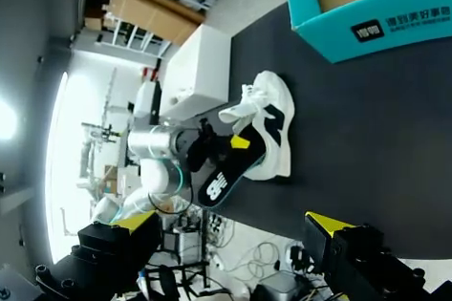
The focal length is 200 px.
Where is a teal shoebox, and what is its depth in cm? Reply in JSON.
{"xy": [372, 13], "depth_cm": 21.9}
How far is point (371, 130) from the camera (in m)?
0.325
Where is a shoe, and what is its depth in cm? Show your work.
Position in the image: (266, 107)
Endpoints: (246, 85), (285, 176)
Apparent size = sqrt((285 - 246)^2 + (176 - 85)^2) = 99 px
Physical size: about 25.3 cm
Distance from the camera = focal length * physical size / apparent size = 200 * 25.3 / 99 = 51.1 cm
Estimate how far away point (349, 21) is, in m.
0.257
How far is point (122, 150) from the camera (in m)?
3.024
